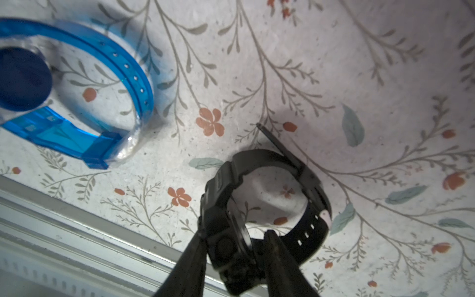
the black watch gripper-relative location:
left by 9 mm, up by 16 mm and back by 5 mm
